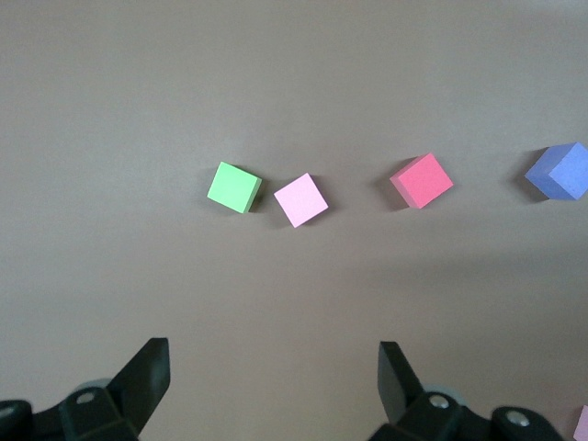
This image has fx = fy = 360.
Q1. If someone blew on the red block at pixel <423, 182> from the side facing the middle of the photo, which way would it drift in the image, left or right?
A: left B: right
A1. B

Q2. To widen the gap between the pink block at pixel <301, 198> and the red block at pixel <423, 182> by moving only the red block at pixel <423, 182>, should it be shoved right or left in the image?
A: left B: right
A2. B

